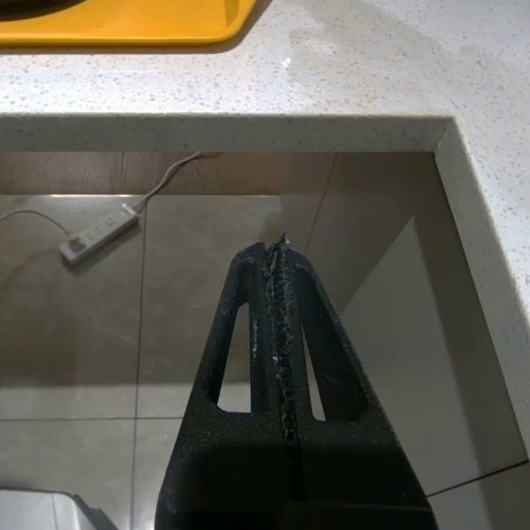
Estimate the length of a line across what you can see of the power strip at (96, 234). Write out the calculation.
Physical size ≈ 21.0 cm
Opposite edges: (63, 256), (133, 210)
Size in pixels = √((133 − 63)² + (256 − 210)²) = 84 px
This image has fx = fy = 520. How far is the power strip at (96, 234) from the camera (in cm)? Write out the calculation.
Depth = focal length × physical size ÷ size in pixels = 520 × 21.0 ÷ 84 = 130.0 cm
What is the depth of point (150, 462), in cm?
104.7
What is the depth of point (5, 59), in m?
0.377
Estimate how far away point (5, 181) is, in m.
1.396
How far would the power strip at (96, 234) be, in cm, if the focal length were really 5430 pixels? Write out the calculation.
Depth = focal length × physical size ÷ size in pixels = 5430 × 21.0 ÷ 84 = 1357.5 cm
